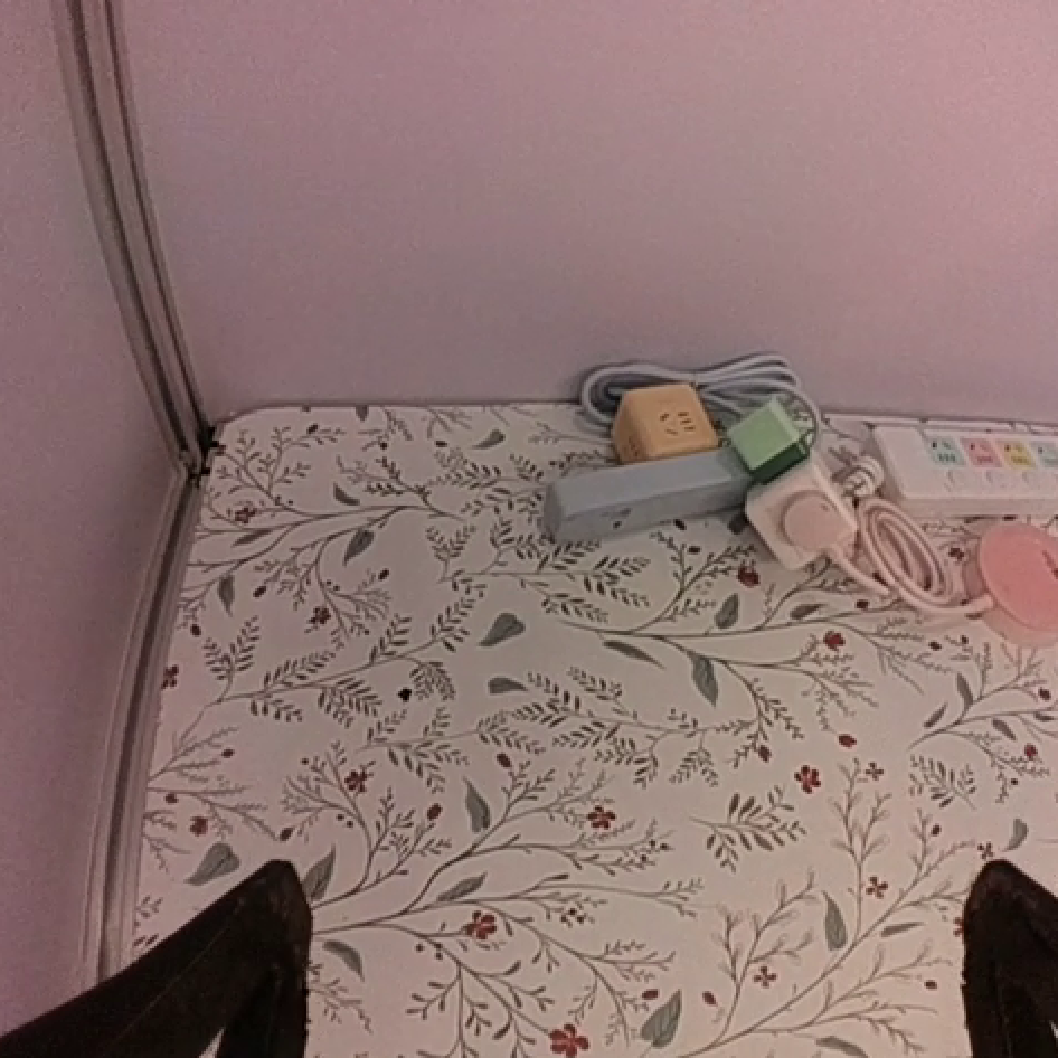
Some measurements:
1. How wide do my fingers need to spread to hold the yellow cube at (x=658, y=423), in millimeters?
roughly 67 mm
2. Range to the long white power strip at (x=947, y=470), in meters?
The camera is 0.592 m from the long white power strip at (x=947, y=470).
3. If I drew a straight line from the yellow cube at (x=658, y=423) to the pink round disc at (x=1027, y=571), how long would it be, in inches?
About 12.0 in.
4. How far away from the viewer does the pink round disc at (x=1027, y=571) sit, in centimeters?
About 53.5 cm from the camera.
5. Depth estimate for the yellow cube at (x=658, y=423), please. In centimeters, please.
Depth: 52.7 cm.
